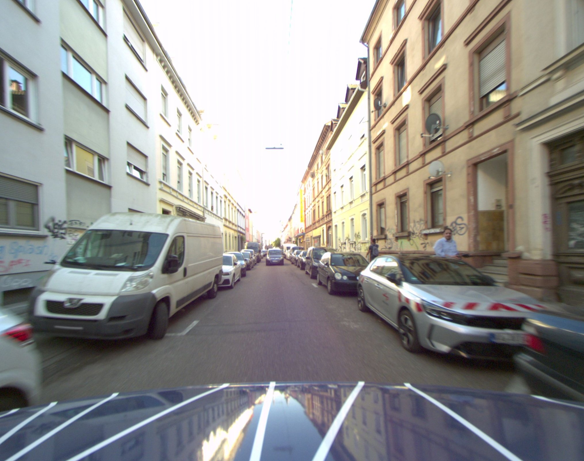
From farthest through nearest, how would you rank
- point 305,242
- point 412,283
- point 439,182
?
1. point 305,242
2. point 439,182
3. point 412,283

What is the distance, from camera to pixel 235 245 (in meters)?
37.9

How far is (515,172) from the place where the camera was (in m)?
7.14

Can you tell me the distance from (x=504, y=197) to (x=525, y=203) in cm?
187

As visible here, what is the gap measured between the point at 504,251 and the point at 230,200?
30.3m

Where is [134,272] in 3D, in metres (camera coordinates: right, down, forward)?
(-2.84, 0.76, 4.44)

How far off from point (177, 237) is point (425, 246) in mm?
9620

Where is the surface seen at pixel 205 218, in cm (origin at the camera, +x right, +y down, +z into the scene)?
(-732, -98, 2151)

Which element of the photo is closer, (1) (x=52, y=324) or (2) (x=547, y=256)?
(1) (x=52, y=324)

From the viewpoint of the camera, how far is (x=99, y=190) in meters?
8.47

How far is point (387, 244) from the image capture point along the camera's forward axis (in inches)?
574

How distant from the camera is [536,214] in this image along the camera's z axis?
6534 millimetres

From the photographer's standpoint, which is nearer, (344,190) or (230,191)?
(344,190)

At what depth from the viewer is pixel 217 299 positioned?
8.96m

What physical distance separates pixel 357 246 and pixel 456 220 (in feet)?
34.8

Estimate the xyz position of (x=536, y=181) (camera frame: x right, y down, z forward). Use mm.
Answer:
(5576, -1085, 6611)

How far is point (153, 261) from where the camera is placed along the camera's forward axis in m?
5.50

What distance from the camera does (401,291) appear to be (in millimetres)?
4488

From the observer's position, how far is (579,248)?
5.94 m

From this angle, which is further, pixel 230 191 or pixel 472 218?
pixel 230 191

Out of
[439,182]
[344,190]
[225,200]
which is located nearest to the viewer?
[439,182]

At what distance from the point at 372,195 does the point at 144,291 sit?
1487 cm

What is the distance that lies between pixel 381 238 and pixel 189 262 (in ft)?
38.4
